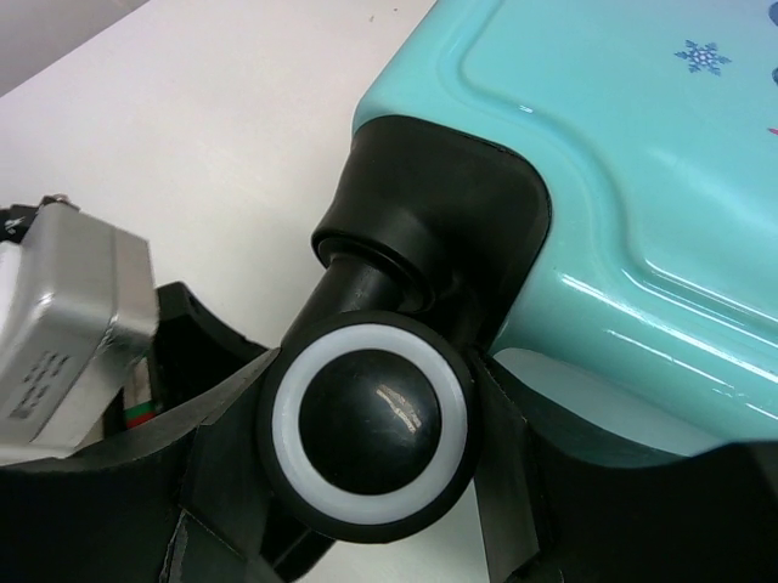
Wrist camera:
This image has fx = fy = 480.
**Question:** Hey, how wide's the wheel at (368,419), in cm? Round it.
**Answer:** 5 cm

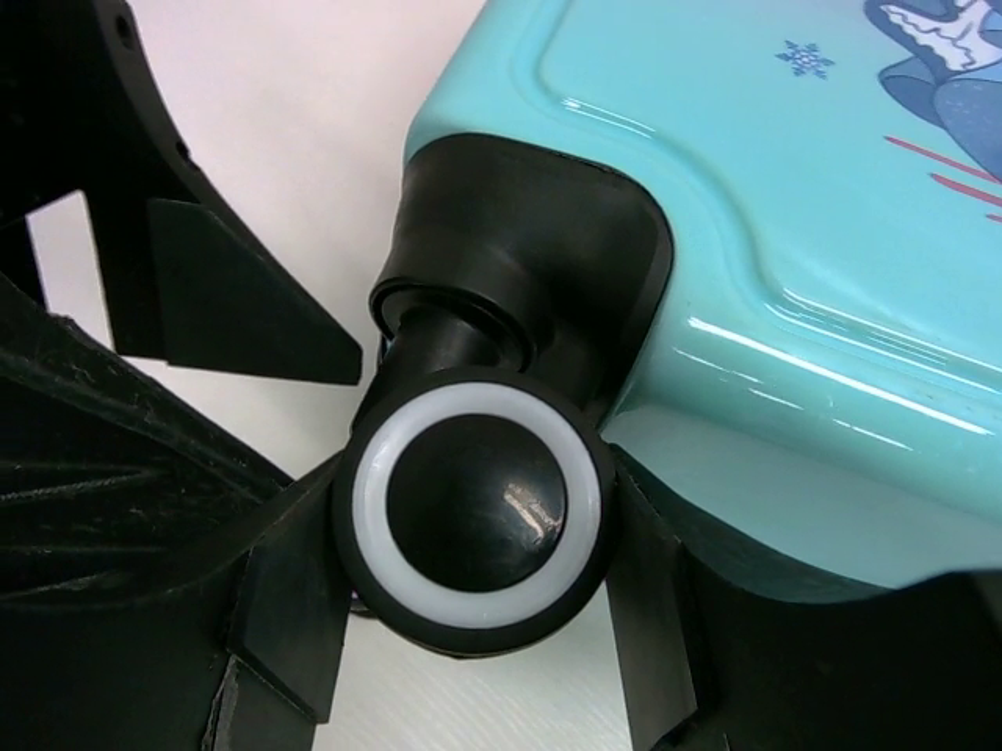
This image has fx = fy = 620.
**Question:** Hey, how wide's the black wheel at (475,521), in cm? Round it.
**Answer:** 5 cm

